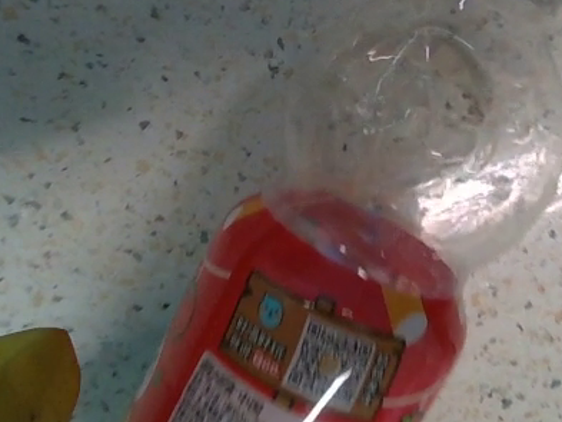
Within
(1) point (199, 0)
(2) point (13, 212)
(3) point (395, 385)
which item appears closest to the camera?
(3) point (395, 385)

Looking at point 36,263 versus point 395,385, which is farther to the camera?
point 36,263

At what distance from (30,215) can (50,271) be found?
0.018 m

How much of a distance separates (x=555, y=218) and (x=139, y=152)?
11.7 cm

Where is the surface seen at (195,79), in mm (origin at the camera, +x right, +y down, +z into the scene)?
(-22, -34, 144)

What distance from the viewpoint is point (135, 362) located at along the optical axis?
0.589 ft

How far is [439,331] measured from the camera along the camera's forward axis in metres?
0.107

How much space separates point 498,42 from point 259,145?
0.068 metres

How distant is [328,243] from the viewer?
103mm

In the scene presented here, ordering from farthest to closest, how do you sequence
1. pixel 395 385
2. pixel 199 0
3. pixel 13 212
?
1. pixel 13 212
2. pixel 199 0
3. pixel 395 385

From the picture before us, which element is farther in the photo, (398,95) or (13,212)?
(13,212)

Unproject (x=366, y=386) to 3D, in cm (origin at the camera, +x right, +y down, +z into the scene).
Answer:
(1.6, 3.2, 10.3)

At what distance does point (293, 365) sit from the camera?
0.337 feet

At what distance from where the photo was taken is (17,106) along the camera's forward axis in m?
0.150

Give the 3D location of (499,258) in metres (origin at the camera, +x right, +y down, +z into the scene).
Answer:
(0.063, 0.014, 0.157)

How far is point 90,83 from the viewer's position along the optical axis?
0.146 m

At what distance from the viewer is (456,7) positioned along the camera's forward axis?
0.131m

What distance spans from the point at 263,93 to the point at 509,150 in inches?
2.67

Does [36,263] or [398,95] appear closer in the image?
[398,95]

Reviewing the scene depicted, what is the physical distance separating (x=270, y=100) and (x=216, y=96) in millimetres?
14

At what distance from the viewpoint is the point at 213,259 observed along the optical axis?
117 millimetres

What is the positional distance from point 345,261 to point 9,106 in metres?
0.102

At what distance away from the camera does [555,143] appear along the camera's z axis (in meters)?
0.143
